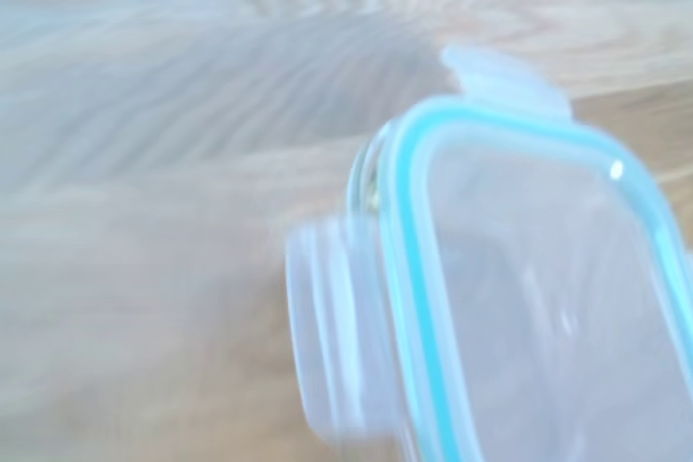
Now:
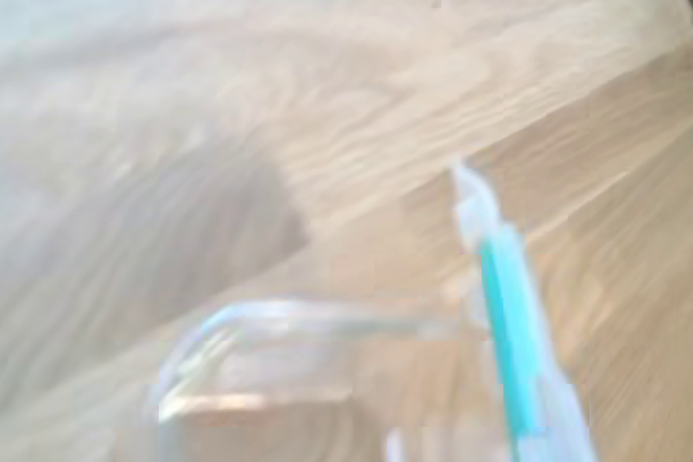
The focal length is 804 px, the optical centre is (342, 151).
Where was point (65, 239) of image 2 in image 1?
[265, 48]
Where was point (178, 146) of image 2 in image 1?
[356, 7]
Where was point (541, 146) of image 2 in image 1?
[668, 106]
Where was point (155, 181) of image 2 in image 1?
[337, 28]
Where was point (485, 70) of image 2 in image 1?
[618, 30]
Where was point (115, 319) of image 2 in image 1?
[299, 123]
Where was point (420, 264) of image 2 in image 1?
hidden
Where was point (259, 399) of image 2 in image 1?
hidden
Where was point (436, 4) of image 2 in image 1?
out of view
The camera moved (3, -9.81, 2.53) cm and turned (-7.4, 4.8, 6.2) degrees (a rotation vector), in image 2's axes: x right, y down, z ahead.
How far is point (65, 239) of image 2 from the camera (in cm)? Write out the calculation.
Same point in image 1: (265, 48)
Lens distortion: small
With the camera's turn undone = (265, 48) rotated by (7.4, -4.8, -6.2) degrees = (177, -49)
Parallax in y = -49 − 239 = -288 px
Pixels from centre = -49 − 151 = -200 px
Depth = (focal length × move down − pixels from centre × move ahead) / parallax = (804 × (-9.81) − (-200) × 2.53) / (-288) = (-7887.24 − (-506)) / (-288) = -7381.24 / (-288) = 25.6 cm
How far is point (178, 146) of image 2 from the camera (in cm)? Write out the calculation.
Same point in image 1: (356, 7)
Lens distortion: small
With the camera's turn undone = (356, 7) rotated by (7.4, -4.8, -6.2) degrees = (266, -101)
Parallax in y = -101 − 146 = -247 px
Pixels from centre = -101 − 151 = -252 px
Depth = (focal length × move down − pixels from centre × move ahead) / parallax = (804 × (-9.81) − (-252) × 2.53) / (-247) = (-7887.24 − (-637.56)) / (-247) = -7249.68 / (-247) = 29.4 cm
